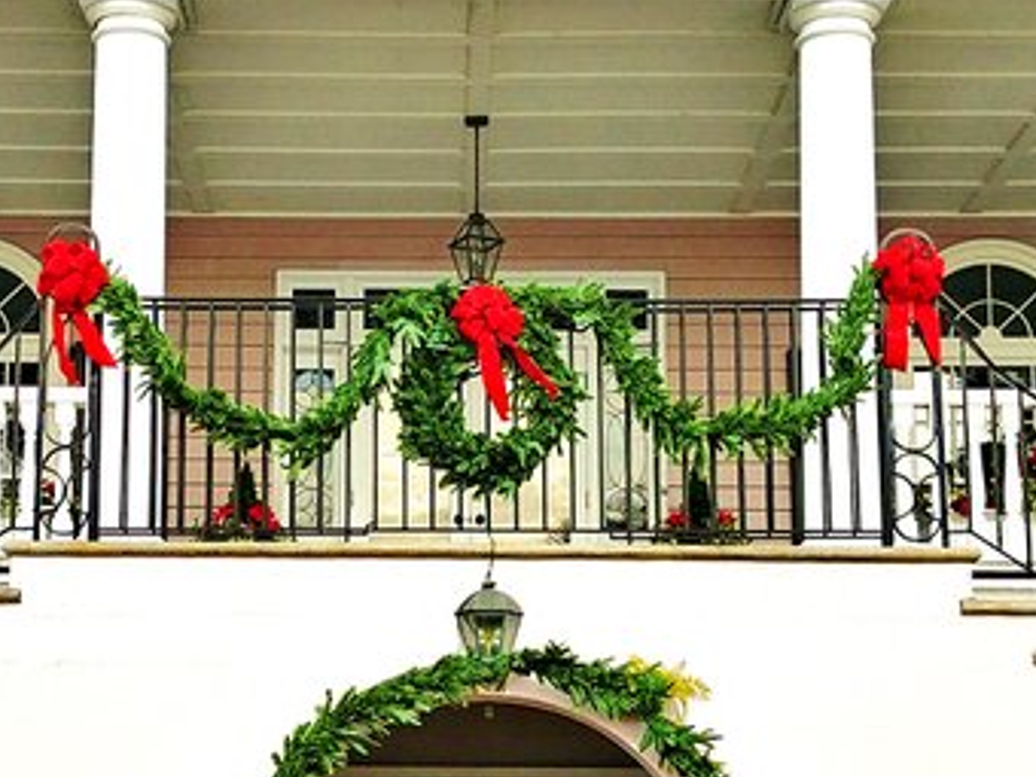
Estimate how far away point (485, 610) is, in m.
7.16
